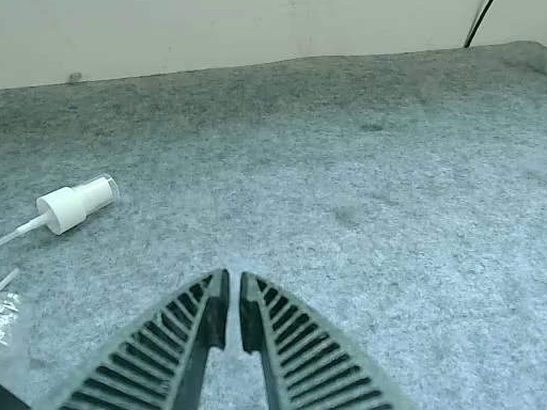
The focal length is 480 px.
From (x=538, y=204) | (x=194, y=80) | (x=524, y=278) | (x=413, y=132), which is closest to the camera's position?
(x=524, y=278)

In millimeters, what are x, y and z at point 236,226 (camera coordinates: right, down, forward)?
(-22, 13, 282)

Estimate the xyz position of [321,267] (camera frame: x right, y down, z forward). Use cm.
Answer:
(2.6, 3.4, 26.2)

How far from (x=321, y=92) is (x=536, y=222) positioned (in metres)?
0.196

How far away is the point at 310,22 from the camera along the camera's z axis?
440mm

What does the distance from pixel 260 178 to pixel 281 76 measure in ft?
0.488

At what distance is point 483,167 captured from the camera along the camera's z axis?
1.125 feet

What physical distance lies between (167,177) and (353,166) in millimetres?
127

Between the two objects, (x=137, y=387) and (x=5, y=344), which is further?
(x=5, y=344)

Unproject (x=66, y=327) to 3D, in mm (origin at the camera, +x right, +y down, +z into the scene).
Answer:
(-96, 57, 224)

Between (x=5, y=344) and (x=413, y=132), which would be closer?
(x=5, y=344)

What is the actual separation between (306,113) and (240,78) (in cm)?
7.6

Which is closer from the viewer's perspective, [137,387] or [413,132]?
[137,387]

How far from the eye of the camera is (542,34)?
53.1 cm

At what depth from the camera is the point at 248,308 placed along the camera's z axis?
4.63 inches

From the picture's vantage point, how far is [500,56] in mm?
493

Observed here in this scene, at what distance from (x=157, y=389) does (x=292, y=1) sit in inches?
15.64

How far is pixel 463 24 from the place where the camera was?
0.493 metres

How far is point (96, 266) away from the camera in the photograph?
0.253 meters

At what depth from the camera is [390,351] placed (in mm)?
225

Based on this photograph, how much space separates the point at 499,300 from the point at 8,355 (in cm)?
23.6

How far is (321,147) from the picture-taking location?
0.349 m

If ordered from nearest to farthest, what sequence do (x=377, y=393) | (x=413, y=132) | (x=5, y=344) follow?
(x=377, y=393), (x=5, y=344), (x=413, y=132)
